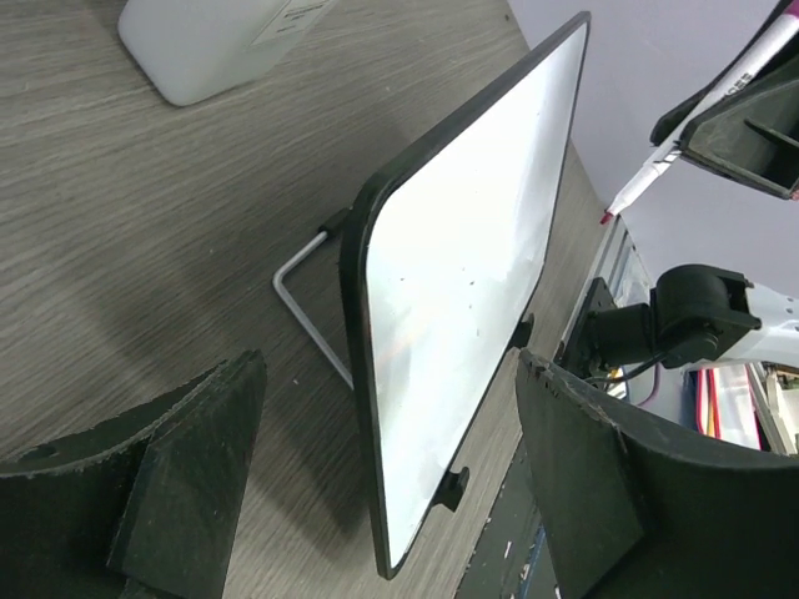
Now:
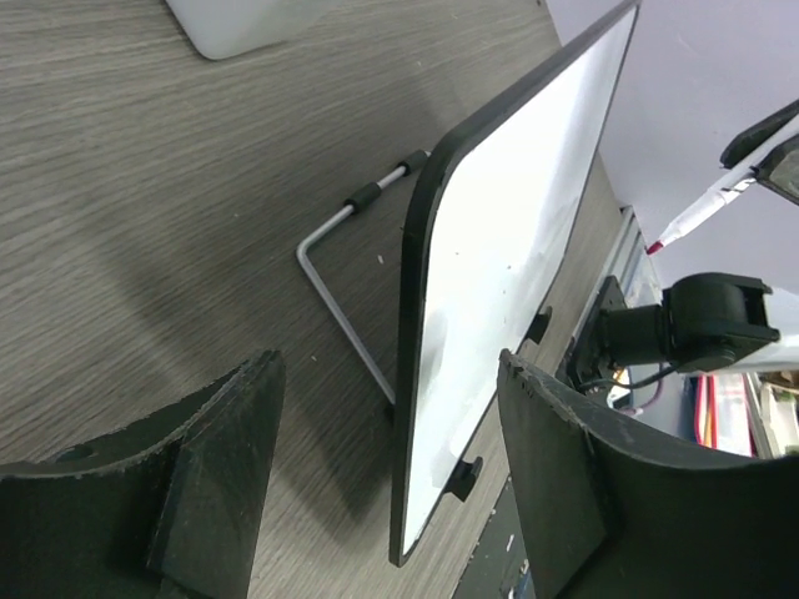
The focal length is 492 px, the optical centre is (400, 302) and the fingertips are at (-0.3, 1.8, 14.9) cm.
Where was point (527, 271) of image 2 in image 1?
[511, 278]
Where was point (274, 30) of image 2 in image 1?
[239, 72]
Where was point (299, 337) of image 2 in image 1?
[279, 363]
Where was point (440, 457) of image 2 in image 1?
[426, 468]
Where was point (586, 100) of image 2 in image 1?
[548, 116]
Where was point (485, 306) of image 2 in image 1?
[448, 322]
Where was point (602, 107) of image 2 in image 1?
[561, 120]
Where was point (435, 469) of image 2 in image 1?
[422, 481]
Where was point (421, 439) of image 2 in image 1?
[392, 455]
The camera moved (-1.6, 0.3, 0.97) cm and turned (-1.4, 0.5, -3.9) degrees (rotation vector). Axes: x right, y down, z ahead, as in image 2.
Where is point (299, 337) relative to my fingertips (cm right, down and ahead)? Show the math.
Same point in image 1: (279, 363)
Lens distortion: small
With the camera's turn undone = (279, 363) rotated by (1.4, -0.5, 3.9) degrees = (271, 342)
Shift in x = 271 − 299 = -28 px
Pixels from centre = 271 − 400 = -129 px
Depth = (focal length × move right − pixels from centre × move ahead) / shift = (492 × (-1.6) − (-129) × 0.97) / (-28) = (-787.2 − (-125.13)) / (-28) = -662.07 / (-28) = 23.6 cm
Right of the camera = (x − centre x) × depth / focal length = (299 − 400) × 23.6 / 492 = -4.8 cm
Down from the camera = (y − centre y) × depth / focal length = (337 − 302) × 23.6 / 492 = 1.7 cm
Offset = (right, down, depth) − fingertips = (-4.8, 1.7, 23.6) − (-0.3, 1.8, 14.9) = (-4.5, -0.1, 8.7) cm
Would the fingertips close on that exact spot? no
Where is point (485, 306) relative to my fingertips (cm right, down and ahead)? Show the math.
Same point in image 1: (448, 322)
Lens distortion: small
With the camera's turn undone = (448, 322) rotated by (1.4, -0.5, 3.9) degrees = (443, 313)
Shift in x = 443 − 485 = -42 px
Pixels from centre = 443 − 400 = 43 px
Depth = (focal length × move right − pixels from centre × move ahead) / shift = (492 × (-1.6) − 43 × 0.97) / (-42) = (-787.2 − 41.71) / (-42) = -828.91 / (-42) = 19.7 cm
Right of the camera = (x − centre x) × depth / focal length = (485 − 400) × 19.7 / 492 = 3.4 cm
Down from the camera = (y − centre y) × depth / focal length = (306 − 302) × 19.7 / 492 = 0.2 cm
Offset = (right, down, depth) − fingertips = (3.4, 0.2, 19.7) − (-0.3, 1.8, 14.9) = (3.7, -1.6, 4.8) cm
Would the fingertips close on that exact spot? no
